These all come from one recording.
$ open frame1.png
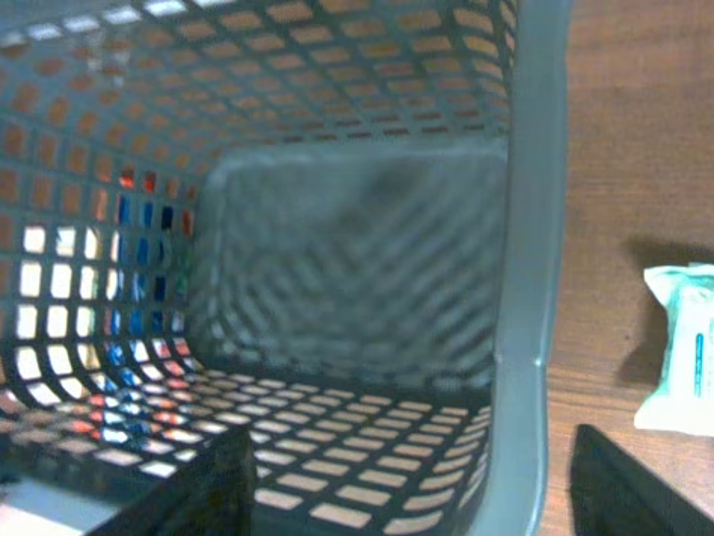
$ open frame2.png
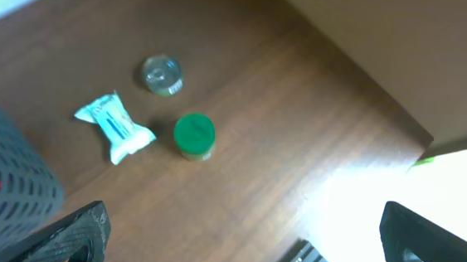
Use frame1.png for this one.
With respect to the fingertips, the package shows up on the right side of the frame.
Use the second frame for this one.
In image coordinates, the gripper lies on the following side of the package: right.
